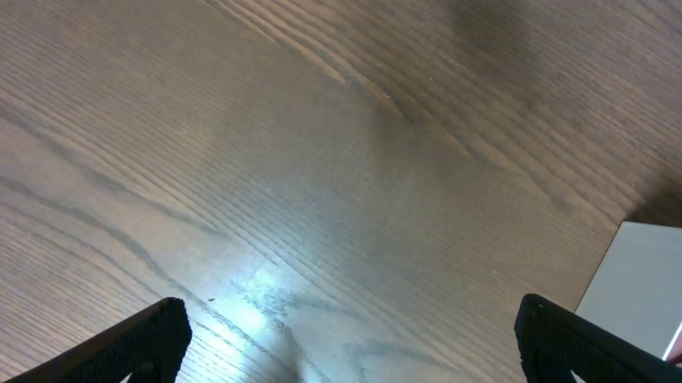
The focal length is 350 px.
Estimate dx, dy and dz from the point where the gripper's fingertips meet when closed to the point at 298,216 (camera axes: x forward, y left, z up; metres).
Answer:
(0.233, 0.042, 0.010)

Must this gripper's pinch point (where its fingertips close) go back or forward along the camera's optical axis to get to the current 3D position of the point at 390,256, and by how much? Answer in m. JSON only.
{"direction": "forward", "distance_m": 0.231}

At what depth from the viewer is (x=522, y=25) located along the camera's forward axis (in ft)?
1.058

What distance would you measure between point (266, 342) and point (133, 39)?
1.044 ft

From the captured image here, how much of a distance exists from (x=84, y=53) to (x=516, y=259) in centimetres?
45.8

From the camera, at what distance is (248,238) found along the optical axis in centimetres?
32.9

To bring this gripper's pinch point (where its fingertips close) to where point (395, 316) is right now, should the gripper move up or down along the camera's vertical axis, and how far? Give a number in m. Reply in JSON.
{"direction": "down", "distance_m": 0.084}

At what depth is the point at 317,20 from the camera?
327 mm

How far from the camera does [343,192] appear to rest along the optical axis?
327 mm

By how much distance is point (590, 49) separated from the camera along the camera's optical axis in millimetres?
321

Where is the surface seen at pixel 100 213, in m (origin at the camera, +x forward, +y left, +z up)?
(0.332, 0.236, -0.021)

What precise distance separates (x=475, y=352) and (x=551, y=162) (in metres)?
0.194

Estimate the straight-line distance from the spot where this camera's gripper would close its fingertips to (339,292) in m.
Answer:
0.241

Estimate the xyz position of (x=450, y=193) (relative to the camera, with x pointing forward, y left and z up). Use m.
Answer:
(0.325, -0.100, -0.001)

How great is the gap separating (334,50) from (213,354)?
1.029 feet

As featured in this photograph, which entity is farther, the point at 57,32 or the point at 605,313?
the point at 57,32

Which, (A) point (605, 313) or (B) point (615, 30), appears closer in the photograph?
(A) point (605, 313)

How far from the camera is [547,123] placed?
0.323m

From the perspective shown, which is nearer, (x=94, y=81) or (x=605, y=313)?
(x=605, y=313)

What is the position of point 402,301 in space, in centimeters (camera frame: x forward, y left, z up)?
(32.7, -5.5, -10.4)

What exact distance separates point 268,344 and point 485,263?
0.221 meters

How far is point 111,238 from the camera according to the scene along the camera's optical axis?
1.090 feet

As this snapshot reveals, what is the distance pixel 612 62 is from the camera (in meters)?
0.321

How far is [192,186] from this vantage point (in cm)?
33.0

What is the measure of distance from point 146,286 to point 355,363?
214 mm
